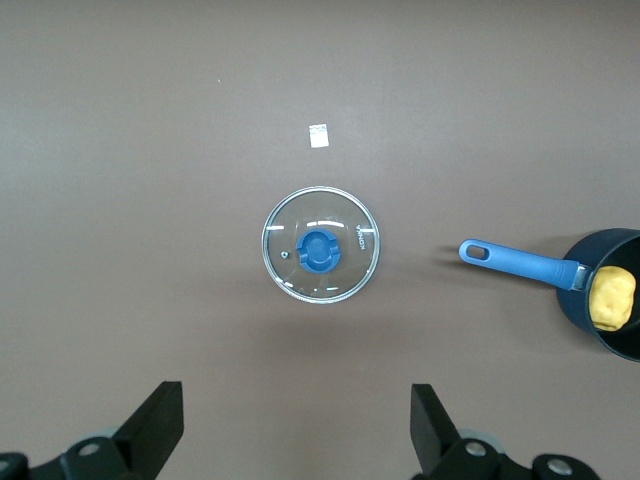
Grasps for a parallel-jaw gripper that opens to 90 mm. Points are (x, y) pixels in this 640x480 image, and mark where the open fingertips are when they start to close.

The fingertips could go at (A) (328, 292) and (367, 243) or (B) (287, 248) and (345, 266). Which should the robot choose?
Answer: B

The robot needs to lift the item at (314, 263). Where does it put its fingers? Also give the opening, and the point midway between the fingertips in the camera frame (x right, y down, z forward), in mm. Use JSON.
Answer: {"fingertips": [[292, 237], [345, 259]], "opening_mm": 80, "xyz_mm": [-5, 6, 543]}

